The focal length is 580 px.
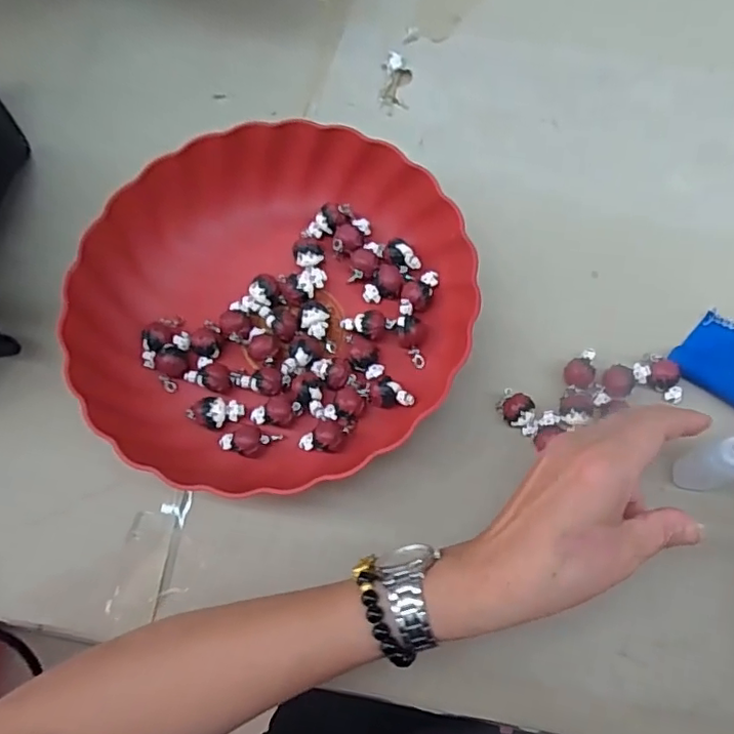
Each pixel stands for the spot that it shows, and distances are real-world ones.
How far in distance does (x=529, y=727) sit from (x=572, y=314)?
267 millimetres

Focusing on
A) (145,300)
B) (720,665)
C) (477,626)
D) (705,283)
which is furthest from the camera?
(145,300)

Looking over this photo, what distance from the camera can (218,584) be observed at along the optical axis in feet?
1.194

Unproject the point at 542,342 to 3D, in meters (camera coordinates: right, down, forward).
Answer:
(0.122, -0.015, 0.388)

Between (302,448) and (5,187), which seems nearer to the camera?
(302,448)

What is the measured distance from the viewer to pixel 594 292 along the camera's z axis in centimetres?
39.3

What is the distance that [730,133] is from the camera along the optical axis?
0.425 metres

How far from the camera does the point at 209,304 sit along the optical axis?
1.440ft

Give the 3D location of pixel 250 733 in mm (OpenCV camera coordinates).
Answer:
(-98, 313, 472)

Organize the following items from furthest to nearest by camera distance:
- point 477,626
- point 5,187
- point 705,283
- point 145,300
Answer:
1. point 5,187
2. point 145,300
3. point 705,283
4. point 477,626

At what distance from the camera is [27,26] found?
55.1 cm

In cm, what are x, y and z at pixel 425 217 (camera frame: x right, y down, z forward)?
(4.2, -9.4, 39.8)

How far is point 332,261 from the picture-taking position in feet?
1.404

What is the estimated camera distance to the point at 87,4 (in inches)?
22.56

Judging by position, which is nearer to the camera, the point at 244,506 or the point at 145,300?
the point at 244,506

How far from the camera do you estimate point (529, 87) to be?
1.554 feet

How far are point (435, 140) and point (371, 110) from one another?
56 mm

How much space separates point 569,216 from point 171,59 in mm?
339

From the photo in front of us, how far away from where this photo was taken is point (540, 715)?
0.996ft

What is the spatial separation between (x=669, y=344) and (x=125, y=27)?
49.7 cm

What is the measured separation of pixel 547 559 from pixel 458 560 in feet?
0.148

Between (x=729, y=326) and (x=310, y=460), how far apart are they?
28.9 centimetres

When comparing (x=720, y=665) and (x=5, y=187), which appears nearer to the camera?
(x=720, y=665)
